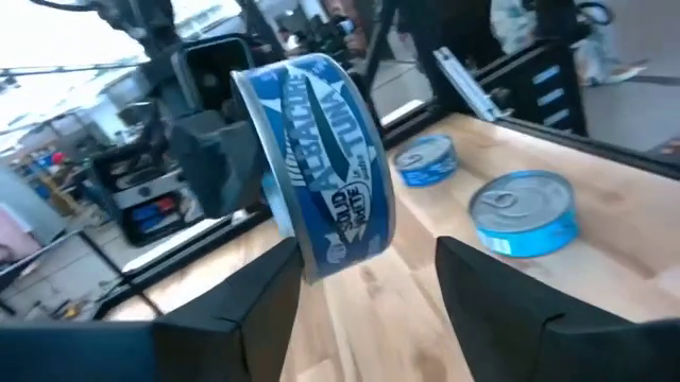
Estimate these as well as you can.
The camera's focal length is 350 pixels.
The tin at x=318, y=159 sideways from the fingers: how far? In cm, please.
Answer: left: 1.8 cm
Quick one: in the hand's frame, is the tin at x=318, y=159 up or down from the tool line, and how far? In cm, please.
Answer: up: 2.8 cm
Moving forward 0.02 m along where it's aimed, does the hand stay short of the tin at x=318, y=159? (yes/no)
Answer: no
